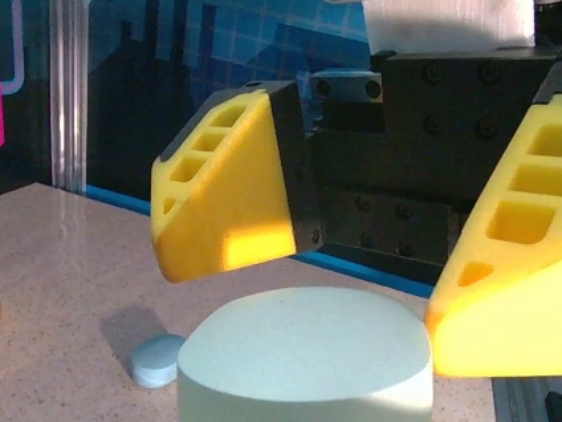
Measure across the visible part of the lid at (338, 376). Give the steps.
Physical size ≈ 3.5 cm
Edge pixels: (178, 376), (431, 376)
Size in the image = 431 - 178 = 253 px
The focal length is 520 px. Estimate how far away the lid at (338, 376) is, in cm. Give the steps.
Distance = focal length · physical size / size in the image = 520 · 3.5 / 253 = 7.2 cm
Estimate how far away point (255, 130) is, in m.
0.157
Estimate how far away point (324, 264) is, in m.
0.772
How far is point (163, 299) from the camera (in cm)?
57.8
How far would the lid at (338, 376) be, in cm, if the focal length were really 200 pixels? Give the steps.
Distance = focal length · physical size / size in the image = 200 · 3.5 / 253 = 2.8 cm
